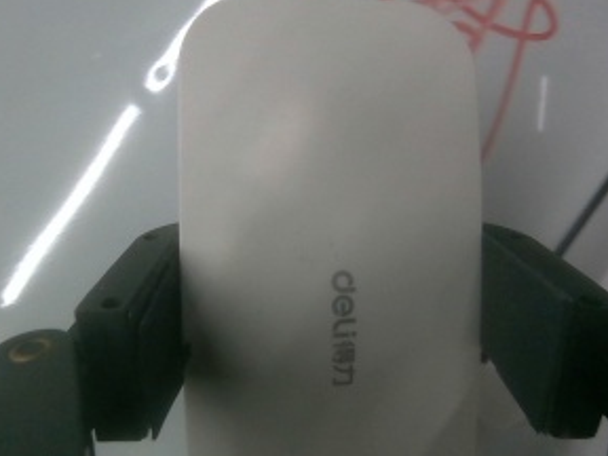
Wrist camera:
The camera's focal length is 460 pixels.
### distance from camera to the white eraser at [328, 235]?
The camera is 3.4 inches from the white eraser at [328, 235].

